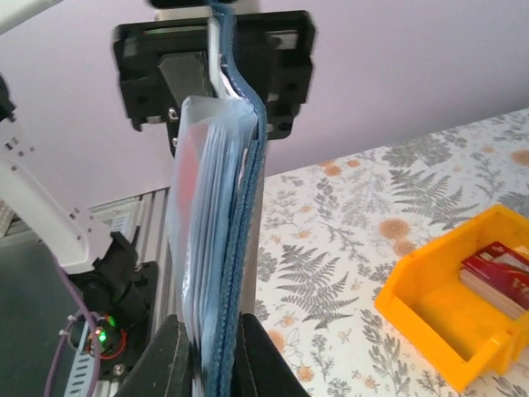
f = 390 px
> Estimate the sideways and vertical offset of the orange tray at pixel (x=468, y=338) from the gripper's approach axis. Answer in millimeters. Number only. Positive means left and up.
[-275, -249]
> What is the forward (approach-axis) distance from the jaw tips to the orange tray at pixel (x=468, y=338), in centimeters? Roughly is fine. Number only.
25
